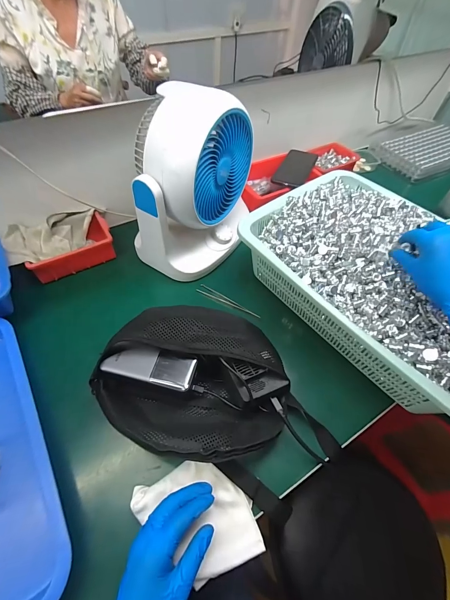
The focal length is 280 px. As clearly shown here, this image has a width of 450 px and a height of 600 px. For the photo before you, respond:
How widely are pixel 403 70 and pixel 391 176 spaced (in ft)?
1.199

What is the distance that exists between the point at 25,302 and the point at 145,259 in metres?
0.229

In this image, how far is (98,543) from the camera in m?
0.334

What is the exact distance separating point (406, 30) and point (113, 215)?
2045mm

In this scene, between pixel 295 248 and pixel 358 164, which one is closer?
pixel 295 248

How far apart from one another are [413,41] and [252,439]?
7.422 feet

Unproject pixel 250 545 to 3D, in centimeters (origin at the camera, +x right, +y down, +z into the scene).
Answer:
(2.9, 28.1, 32.0)

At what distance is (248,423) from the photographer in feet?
1.247

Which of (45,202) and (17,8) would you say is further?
(17,8)

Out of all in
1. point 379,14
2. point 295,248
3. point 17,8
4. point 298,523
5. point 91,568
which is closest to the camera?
point 91,568

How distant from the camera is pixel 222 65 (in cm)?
182.9

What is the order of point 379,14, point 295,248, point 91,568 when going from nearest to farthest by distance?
point 91,568
point 295,248
point 379,14

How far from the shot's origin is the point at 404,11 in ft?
4.940

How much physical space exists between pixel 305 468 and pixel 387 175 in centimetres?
81.8

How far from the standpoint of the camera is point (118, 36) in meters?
0.957

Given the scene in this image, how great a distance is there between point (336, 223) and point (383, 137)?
0.637 meters

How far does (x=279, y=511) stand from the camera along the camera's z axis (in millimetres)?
520

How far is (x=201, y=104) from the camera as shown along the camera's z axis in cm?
40.3

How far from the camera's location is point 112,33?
0.944 m

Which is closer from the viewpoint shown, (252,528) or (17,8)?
(252,528)

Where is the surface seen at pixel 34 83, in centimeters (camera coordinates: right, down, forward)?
(-63.3, -71.6, 92.4)

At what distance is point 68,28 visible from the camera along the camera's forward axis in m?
0.892

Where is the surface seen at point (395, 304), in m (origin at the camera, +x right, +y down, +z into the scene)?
(0.232, 0.006, 0.380)
